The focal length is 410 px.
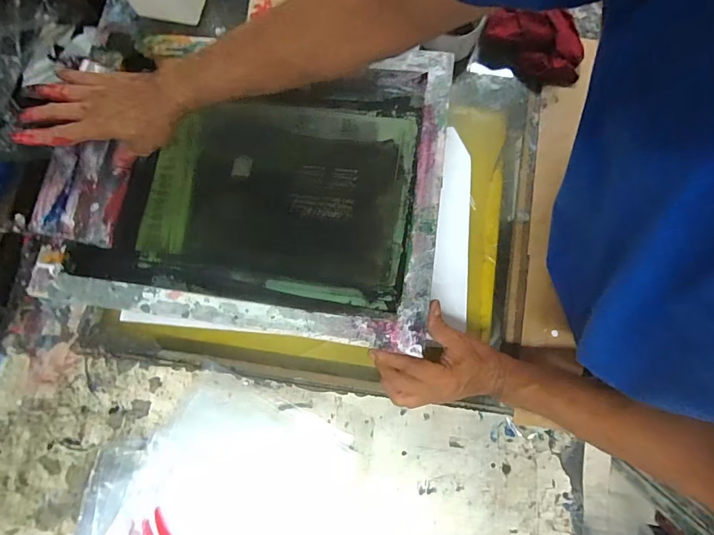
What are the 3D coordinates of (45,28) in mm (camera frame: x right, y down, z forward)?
(-492, -379, 655)

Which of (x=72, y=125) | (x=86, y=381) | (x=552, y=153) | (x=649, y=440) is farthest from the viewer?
(x=552, y=153)

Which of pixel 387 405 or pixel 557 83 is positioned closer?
pixel 387 405

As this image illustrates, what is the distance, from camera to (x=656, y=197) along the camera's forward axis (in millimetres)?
215

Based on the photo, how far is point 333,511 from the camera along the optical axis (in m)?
0.461

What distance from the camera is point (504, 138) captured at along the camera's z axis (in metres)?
0.581

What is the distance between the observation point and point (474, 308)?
0.570 m

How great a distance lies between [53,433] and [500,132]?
0.686 m

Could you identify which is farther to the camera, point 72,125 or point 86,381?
point 86,381

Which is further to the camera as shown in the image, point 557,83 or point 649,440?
point 557,83

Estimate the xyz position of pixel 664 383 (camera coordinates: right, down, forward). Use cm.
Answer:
(20.4, 7.7, 27.0)

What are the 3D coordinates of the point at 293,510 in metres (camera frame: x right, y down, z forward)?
(-0.070, 0.271, 0.460)

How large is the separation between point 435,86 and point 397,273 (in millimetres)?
224

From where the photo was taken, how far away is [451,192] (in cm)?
54.9

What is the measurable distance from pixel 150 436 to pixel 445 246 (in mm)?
423

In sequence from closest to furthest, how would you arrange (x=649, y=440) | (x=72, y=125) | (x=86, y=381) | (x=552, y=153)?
(x=649, y=440)
(x=72, y=125)
(x=86, y=381)
(x=552, y=153)

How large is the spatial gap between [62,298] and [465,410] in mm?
482

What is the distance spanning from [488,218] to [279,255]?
11.90 inches

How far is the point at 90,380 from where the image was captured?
19.50 inches

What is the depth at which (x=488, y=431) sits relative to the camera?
1.572ft

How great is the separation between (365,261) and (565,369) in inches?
10.78

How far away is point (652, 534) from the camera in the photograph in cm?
108.4

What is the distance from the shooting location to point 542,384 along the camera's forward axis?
0.417m
